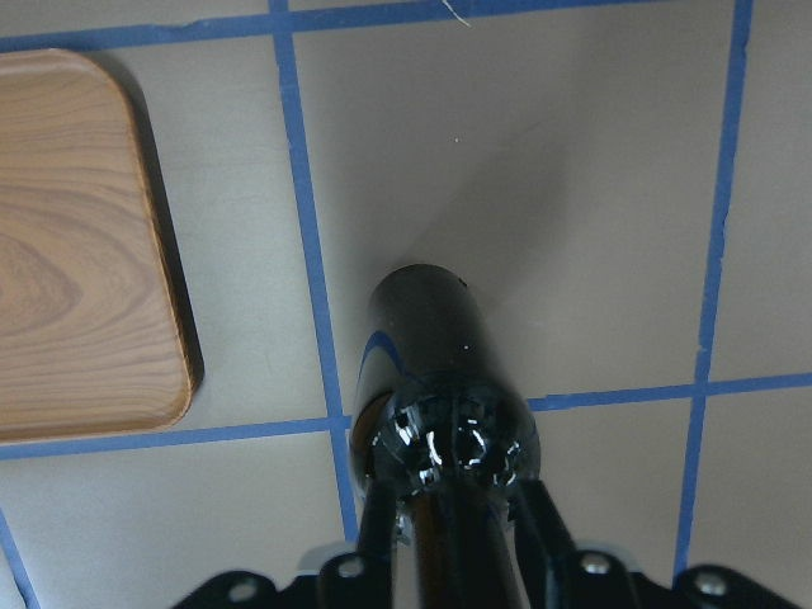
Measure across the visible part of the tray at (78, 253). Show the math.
Real size ~ 22.3 cm
Opposite edges: (101, 66), (101, 434)
Apparent size = 434 - 66 = 368 px
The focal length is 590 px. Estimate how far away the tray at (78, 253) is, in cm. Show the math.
Depth = focal length * real size / apparent size = 590 * 22.3 / 368 = 35.8 cm
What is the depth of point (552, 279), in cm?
35.8
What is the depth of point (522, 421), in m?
0.215
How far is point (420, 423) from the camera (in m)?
0.203
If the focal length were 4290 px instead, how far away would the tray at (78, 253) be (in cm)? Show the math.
Depth = focal length * real size / apparent size = 4290 * 22.3 / 368 = 260.0 cm
